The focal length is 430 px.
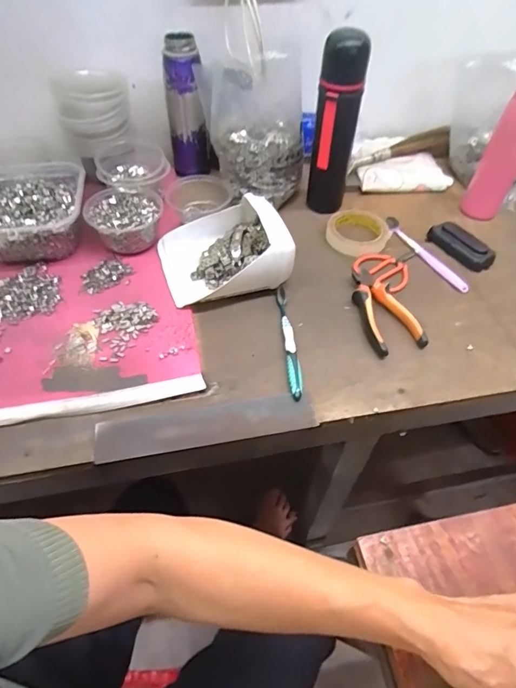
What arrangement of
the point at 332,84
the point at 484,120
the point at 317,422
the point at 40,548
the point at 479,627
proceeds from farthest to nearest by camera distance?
the point at 484,120 → the point at 332,84 → the point at 317,422 → the point at 479,627 → the point at 40,548

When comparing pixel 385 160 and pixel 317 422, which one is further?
pixel 385 160

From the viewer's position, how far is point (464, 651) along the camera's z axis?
0.938 ft

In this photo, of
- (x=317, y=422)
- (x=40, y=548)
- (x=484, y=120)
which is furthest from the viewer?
(x=484, y=120)

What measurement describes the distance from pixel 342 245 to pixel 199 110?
33.4cm

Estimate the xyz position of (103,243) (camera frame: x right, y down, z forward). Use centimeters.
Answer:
(-23.0, -15.0, 63.5)

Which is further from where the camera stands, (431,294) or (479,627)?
(431,294)

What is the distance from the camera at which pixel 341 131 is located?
0.644 metres

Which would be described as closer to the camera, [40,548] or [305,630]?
[40,548]

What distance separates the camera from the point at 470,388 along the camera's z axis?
526mm

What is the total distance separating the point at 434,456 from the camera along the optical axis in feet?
4.029

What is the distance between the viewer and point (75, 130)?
0.675m

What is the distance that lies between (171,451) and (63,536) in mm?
196

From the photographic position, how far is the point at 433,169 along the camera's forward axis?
80.5 cm

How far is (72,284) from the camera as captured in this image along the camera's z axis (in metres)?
0.613

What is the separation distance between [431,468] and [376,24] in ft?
3.465

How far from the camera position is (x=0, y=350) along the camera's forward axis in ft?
1.764

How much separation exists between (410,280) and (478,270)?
4.45 inches

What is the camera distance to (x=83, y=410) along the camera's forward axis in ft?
1.629

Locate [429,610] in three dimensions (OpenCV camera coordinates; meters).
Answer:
(0.121, 0.189, 0.304)

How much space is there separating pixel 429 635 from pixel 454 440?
1049 millimetres

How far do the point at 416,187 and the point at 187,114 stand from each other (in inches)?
16.87

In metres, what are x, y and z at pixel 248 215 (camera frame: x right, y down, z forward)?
(-0.015, -0.199, 0.662)
